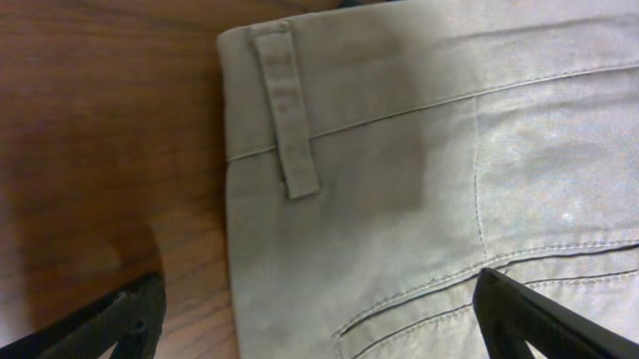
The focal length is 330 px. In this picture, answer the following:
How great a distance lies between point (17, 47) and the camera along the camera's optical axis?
0.08 meters

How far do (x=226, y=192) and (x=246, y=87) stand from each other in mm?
36

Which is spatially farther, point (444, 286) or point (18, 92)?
point (444, 286)

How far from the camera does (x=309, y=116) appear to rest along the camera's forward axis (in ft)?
0.39

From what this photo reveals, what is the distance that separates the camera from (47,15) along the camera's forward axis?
0.08 metres

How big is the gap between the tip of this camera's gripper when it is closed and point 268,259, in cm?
2.8

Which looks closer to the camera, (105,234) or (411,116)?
(105,234)

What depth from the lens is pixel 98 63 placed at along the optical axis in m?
0.09

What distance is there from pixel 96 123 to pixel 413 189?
115 mm

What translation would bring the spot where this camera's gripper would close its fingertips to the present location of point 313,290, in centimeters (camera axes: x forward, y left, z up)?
(2.8, 0.1, -0.8)

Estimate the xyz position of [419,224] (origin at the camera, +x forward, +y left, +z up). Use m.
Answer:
(0.139, -0.044, -0.020)

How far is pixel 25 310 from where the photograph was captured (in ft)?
0.28

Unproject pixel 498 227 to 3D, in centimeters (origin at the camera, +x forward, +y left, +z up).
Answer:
(15.4, -8.7, -2.4)

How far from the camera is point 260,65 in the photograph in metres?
0.11

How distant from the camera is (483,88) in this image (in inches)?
5.67

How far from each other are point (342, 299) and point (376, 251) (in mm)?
23

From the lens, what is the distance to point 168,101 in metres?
0.10

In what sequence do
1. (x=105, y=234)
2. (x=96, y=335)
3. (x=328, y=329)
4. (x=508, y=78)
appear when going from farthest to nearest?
1. (x=508, y=78)
2. (x=328, y=329)
3. (x=105, y=234)
4. (x=96, y=335)

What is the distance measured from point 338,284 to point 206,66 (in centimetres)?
9.3

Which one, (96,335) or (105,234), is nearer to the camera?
(96,335)

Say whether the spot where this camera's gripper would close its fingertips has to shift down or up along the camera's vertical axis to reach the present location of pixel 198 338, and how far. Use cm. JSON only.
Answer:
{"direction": "down", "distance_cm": 1.9}

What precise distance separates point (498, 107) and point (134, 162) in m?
0.15

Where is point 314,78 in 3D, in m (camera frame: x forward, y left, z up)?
(0.118, 0.001, 0.036)

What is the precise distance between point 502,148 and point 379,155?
0.215ft

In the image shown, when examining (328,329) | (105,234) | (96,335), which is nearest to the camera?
(96,335)

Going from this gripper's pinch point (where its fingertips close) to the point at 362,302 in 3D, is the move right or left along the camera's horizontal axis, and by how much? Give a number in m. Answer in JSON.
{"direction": "right", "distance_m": 0.019}

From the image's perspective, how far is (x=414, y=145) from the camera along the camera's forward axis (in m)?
0.14
